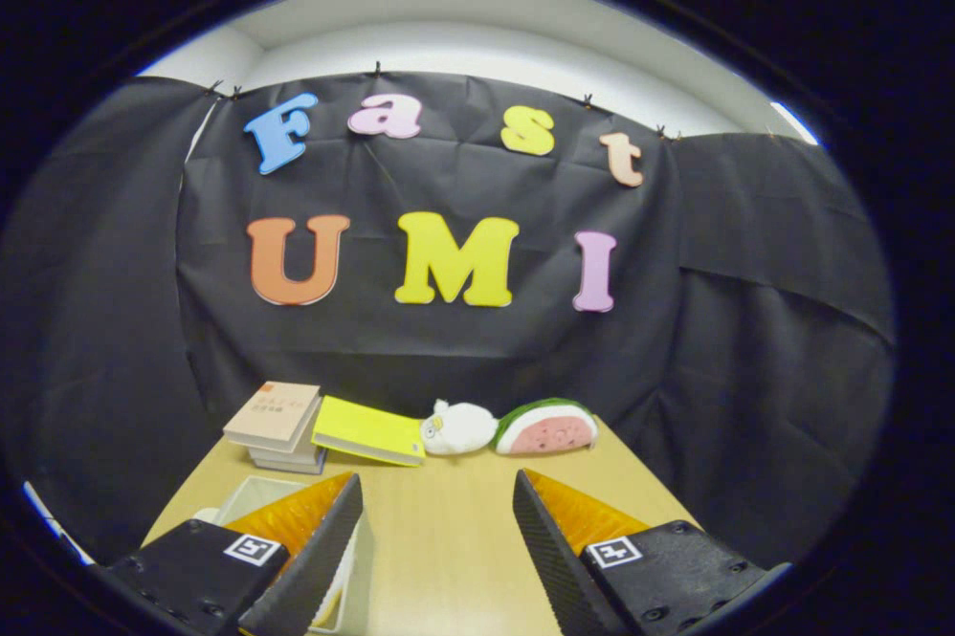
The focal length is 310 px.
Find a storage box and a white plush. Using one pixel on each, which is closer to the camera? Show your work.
Storage box: pixel (257, 491), depth: about 35.4 cm
White plush: pixel (457, 431), depth: about 66.2 cm
Compare the depths: 35.4 < 66.2
Closer: storage box
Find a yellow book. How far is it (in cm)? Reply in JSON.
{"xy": [364, 431], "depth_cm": 62.4}
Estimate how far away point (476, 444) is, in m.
0.67
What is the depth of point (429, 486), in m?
0.58
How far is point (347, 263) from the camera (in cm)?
77.9
